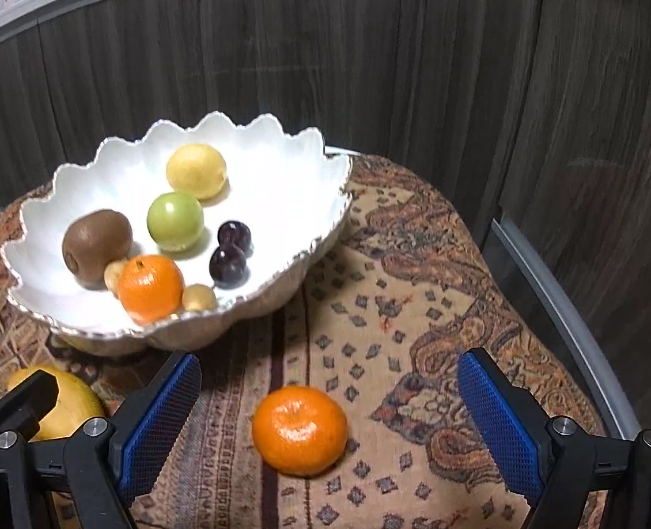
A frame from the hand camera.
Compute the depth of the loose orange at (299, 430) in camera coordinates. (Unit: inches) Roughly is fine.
Around 6in.

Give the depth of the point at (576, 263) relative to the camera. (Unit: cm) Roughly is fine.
29cm, roughly.

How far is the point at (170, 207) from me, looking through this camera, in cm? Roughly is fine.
I'd say 25cm.

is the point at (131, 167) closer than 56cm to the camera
Yes.

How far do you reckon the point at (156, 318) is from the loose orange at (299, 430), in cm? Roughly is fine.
12cm or so.

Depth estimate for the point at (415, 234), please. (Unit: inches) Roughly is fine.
Roughly 12in.

